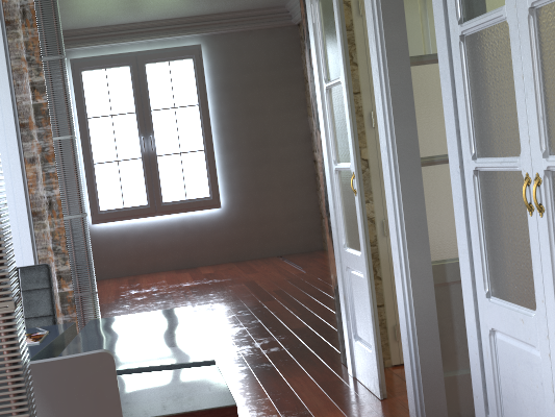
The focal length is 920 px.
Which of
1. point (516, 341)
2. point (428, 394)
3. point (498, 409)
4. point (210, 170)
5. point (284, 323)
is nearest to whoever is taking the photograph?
point (516, 341)

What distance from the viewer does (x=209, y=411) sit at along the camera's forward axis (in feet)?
7.67

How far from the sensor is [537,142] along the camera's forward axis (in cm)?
255

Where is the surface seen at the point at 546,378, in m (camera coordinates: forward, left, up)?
(2.68, -0.76, -0.49)

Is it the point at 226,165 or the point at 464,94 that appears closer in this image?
the point at 464,94

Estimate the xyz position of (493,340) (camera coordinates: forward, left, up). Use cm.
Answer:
(307, -70, -43)

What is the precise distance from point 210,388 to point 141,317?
1.40 meters

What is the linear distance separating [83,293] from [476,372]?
2.17 meters

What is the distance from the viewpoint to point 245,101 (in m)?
11.3

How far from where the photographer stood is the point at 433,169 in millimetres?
4039

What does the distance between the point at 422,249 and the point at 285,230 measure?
24.8 ft

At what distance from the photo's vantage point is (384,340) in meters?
5.26

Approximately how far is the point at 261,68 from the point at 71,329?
7.83m

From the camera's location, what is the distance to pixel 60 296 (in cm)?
461

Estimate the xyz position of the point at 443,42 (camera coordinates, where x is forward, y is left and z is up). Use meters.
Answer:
(3.12, -0.55, 0.55)

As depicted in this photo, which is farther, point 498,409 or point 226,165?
point 226,165

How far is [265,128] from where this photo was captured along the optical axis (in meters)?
11.4

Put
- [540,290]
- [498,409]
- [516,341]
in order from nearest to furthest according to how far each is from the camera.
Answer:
[540,290] < [516,341] < [498,409]

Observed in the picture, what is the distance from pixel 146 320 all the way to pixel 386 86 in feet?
4.57

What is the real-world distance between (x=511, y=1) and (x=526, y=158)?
43 cm

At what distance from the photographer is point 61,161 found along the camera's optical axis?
4556 mm

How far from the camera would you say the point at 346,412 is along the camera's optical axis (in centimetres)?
446

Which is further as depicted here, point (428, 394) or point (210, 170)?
point (210, 170)
